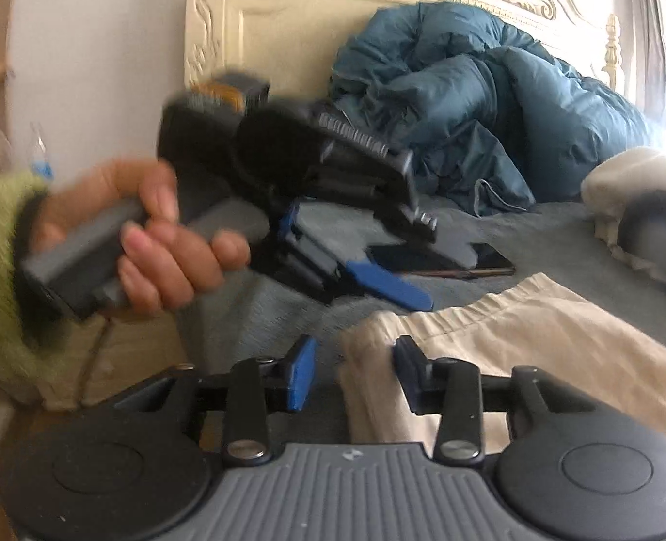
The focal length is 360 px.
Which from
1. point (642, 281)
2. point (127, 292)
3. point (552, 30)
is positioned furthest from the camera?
point (552, 30)

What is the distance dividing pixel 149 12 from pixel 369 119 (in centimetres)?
66.1

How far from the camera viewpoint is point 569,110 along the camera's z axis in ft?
1.639

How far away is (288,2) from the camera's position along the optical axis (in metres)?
0.710

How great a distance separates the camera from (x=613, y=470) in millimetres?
41

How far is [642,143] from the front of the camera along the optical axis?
55.2cm

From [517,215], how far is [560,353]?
389 mm

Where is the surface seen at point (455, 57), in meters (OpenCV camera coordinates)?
(0.235, -0.417, 0.586)

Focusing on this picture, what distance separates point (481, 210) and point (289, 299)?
0.353 metres

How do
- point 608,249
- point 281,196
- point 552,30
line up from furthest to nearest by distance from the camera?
1. point 552,30
2. point 608,249
3. point 281,196

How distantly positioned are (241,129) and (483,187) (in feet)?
1.514

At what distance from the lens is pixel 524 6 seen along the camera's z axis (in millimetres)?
888

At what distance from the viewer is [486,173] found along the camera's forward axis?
527 millimetres

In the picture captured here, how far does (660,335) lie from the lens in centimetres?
21.3

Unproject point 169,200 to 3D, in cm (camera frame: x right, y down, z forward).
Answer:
(-7.7, -3.2, 15.5)

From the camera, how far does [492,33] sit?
2.263 feet

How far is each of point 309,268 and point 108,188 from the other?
124mm

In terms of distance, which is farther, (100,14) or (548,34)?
(548,34)

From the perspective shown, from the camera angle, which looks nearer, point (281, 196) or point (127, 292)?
point (127, 292)

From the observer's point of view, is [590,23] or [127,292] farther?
[590,23]

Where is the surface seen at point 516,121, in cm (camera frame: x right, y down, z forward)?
(34.0, -27.8, 56.8)

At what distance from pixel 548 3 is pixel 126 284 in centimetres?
157.0

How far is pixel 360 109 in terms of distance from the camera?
0.619 metres
